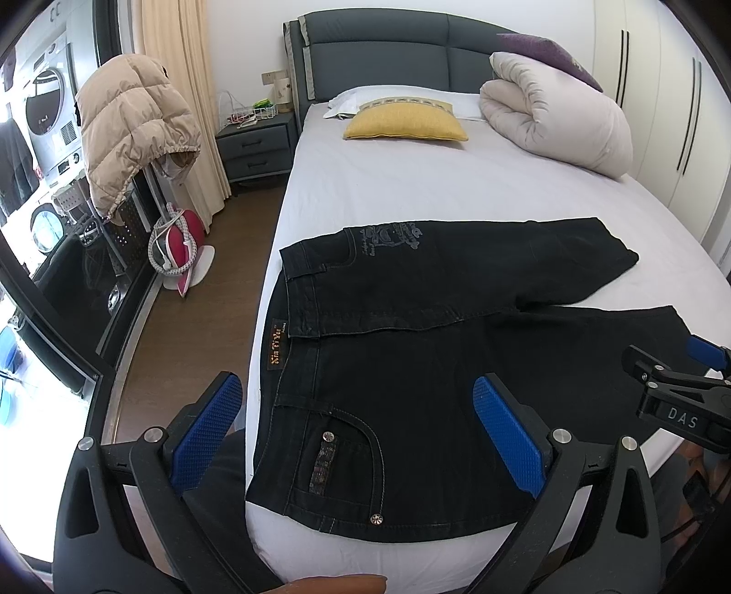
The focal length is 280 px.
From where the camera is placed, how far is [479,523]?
7.70 inches

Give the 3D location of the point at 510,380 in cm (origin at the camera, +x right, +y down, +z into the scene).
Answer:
(19.2, 10.5, 31.4)

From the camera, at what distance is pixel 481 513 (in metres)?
0.203

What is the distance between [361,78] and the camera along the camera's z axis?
135.5 cm

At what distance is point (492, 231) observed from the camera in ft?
1.597

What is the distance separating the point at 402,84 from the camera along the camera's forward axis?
1388 mm

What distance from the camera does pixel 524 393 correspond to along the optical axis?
300mm

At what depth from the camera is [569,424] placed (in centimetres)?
25.9

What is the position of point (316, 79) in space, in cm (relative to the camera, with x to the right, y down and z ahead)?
(-26.8, -135.6, 134.7)

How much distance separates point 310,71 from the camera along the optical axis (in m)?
1.318
